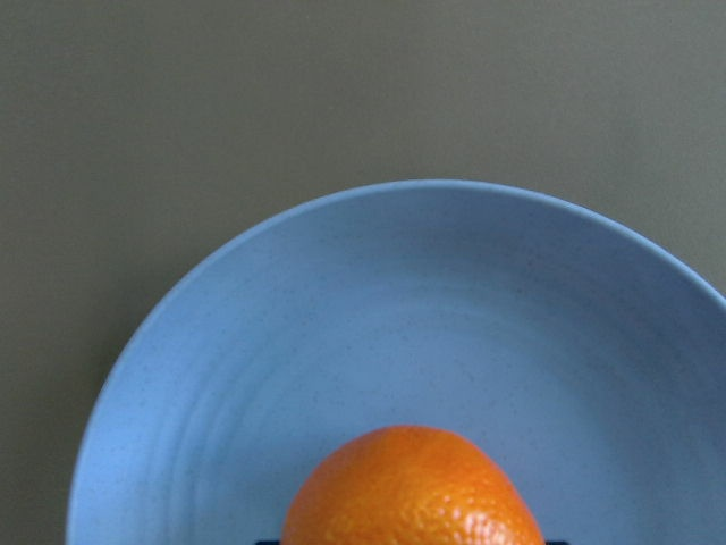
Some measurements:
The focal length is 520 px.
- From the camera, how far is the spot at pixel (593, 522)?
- 171 mm
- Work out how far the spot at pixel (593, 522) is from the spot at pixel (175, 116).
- 208 mm
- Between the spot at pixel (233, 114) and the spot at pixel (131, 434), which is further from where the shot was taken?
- the spot at pixel (233, 114)
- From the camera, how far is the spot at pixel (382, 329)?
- 181 mm
